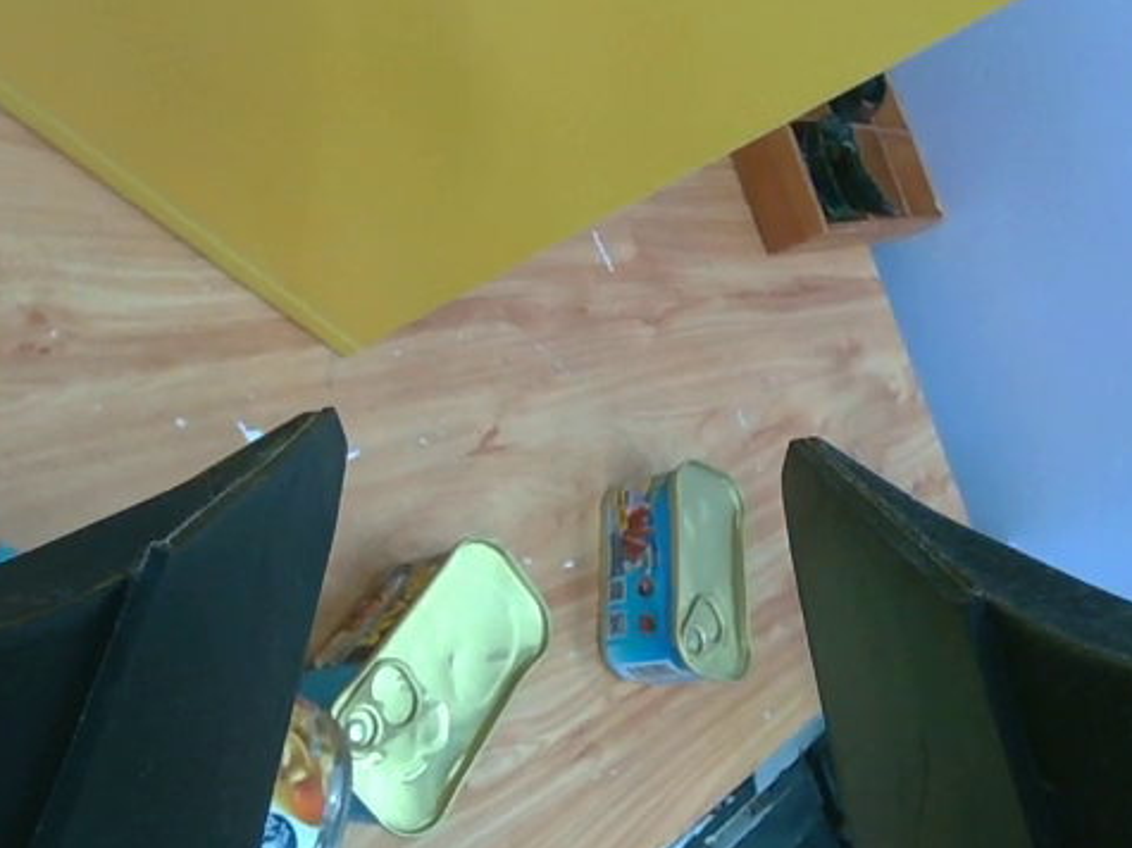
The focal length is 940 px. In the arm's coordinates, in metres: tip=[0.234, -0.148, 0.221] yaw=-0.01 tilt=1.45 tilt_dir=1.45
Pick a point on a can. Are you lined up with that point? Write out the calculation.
Can: at (675, 615)
Where the gripper would land if lowered straight down: (89, 632)
Offset right in the picture ≈ 0.229 m
Offset up in the picture ≈ 0.040 m
Picture right, in the arm's axes = (cos(yaw), sin(yaw)) = (cos(-0.01), sin(-0.01)) = (1.000, -0.010)
Picture up, in the arm's axes = (-sin(yaw), cos(yaw)) = (0.010, 1.000)
Move = offset right * picture right + offset up * picture up = 0.229 * (1.000, -0.010) + 0.040 * (0.010, 1.000) = (0.229, 0.038) m
Goal = tip + move = (0.234, -0.148) + (0.229, 0.038) = (0.463, -0.110) m
Length of the move = sqrt(0.229^2 + 0.038^2) = 0.232 m
Lined up (within 0.02 m)? 0.232 >= 0.02, so no
